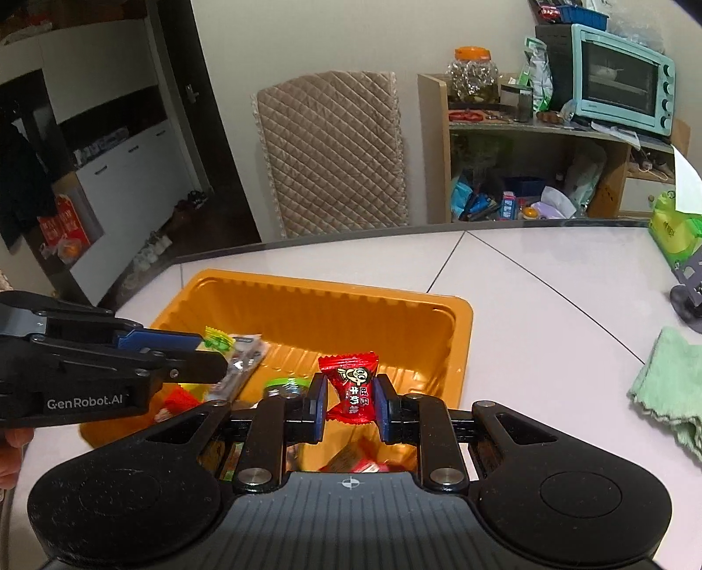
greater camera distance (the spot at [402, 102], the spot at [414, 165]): spot at [414, 165]
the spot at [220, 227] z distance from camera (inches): 89
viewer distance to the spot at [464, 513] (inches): 2
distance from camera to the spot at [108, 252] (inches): 70
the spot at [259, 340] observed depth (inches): 12
